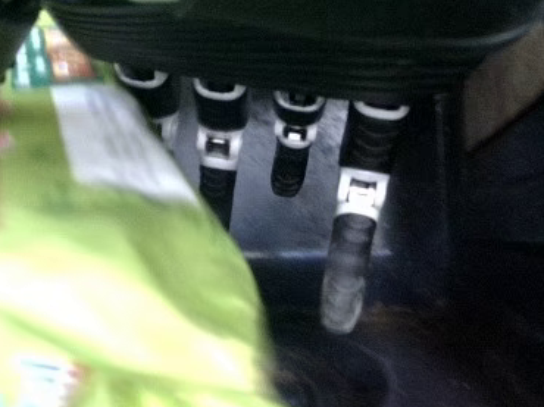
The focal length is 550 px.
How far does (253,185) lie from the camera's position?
1.075ft

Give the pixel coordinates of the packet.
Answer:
(93, 274)

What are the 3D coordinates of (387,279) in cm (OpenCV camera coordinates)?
(6.5, 4.3, 30.5)

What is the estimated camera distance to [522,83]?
5.53 inches

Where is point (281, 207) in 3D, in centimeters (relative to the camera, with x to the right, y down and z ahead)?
(0.6, 0.3, 32.5)

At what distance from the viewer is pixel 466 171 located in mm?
233

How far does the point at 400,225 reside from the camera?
308mm

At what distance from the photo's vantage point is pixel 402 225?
30.7 centimetres

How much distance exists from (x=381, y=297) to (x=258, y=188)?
97 mm

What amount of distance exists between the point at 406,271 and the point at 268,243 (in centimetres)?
8.3

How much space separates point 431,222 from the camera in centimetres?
29.7

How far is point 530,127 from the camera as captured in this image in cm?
13.8

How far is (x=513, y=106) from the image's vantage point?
15.1 cm
